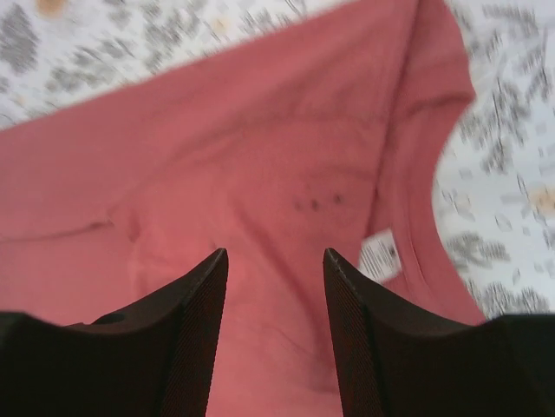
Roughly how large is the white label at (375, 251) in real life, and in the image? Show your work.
Real span ≈ 2.9 cm
Edges: (371, 236), (384, 281)
Apparent span = sqrt((384 - 371)^2 + (281 - 236)^2) = 47 px
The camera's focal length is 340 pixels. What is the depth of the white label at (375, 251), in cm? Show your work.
Distance from the camera = focal length * real span / apparent span = 340 * 2.9 / 47 = 21.0 cm
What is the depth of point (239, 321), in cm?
25.9
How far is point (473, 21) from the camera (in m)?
0.19
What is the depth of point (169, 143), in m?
0.26
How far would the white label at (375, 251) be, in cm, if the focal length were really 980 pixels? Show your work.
Distance from the camera = focal length * real span / apparent span = 980 * 2.9 / 47 = 60.5 cm
